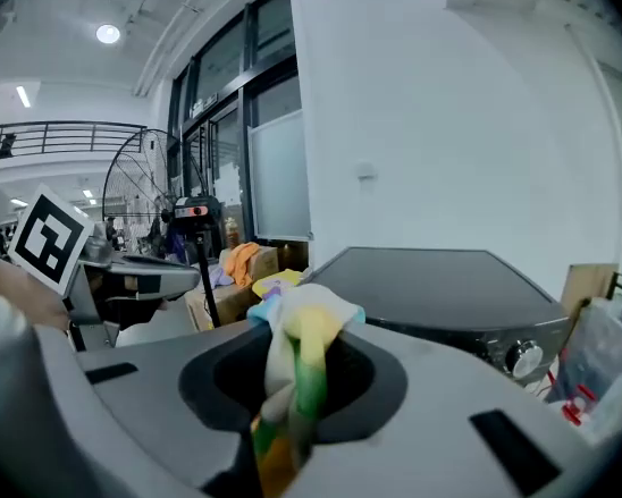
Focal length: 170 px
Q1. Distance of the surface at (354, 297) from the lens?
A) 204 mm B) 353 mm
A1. B

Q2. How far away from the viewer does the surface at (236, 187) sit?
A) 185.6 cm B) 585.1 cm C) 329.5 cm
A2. A

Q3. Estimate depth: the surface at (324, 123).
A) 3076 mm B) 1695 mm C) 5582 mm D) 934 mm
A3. D

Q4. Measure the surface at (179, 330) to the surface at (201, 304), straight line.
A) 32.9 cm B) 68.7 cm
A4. B

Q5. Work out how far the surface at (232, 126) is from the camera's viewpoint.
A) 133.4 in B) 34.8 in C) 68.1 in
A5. C

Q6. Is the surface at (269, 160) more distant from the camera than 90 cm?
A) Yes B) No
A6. A

